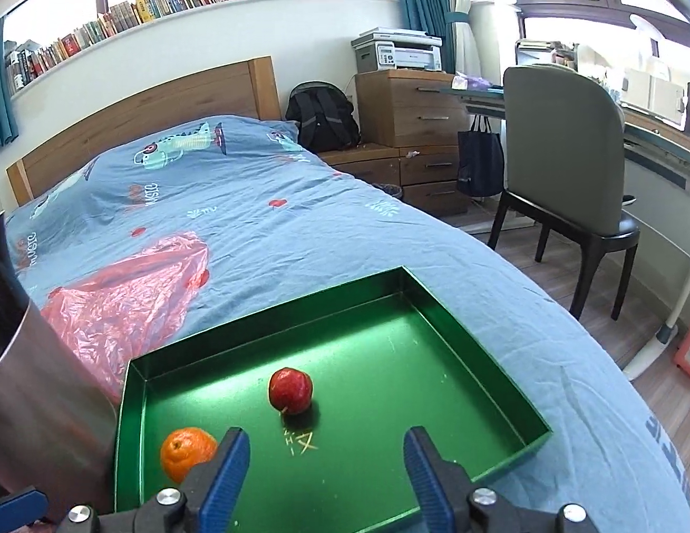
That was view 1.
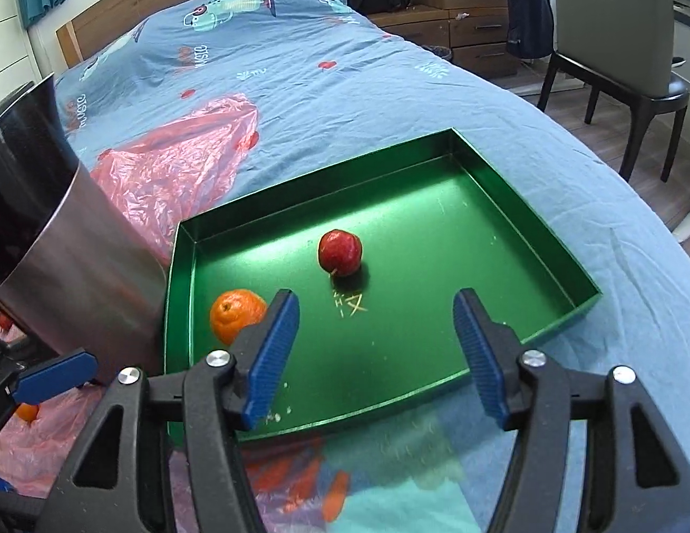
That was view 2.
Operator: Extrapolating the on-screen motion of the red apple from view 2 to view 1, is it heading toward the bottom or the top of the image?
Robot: the bottom
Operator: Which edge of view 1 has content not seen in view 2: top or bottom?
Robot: top
